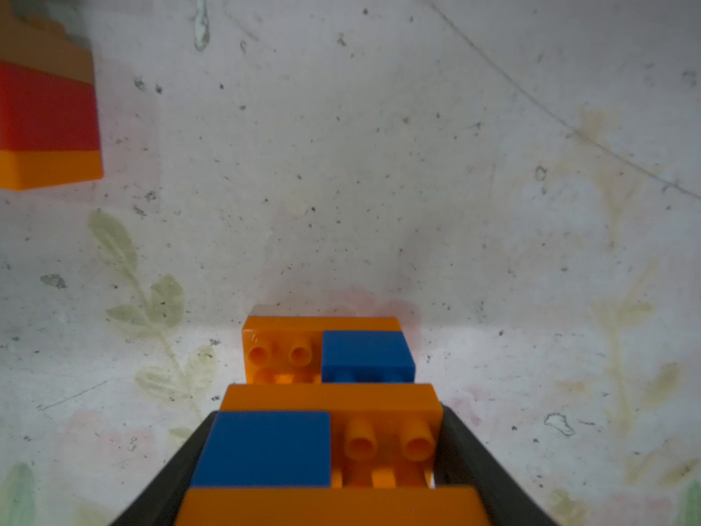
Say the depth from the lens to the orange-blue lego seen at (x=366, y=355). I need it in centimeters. 10.5cm
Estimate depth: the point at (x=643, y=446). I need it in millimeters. 161mm
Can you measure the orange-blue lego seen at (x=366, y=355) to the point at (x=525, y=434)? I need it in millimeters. 104mm
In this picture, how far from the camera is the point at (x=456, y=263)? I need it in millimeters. 121mm
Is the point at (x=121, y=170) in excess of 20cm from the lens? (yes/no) No
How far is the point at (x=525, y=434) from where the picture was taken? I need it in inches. 6.0in
